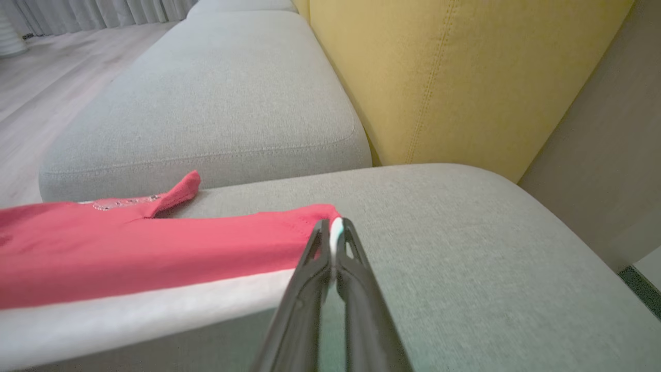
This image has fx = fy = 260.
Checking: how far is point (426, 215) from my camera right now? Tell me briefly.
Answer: Point (426, 215) appears at a camera distance of 25.6cm.
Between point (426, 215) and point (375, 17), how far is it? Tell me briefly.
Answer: Going straight from point (375, 17) to point (426, 215) covers 39.6cm.
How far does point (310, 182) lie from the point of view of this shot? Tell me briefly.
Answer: Judging by eye, point (310, 182) is 30.6cm from the camera.
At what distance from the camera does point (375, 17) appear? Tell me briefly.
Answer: From the viewpoint of this photo, point (375, 17) is 44.7cm away.
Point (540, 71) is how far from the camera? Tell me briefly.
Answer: Point (540, 71) is at a depth of 34.8cm.
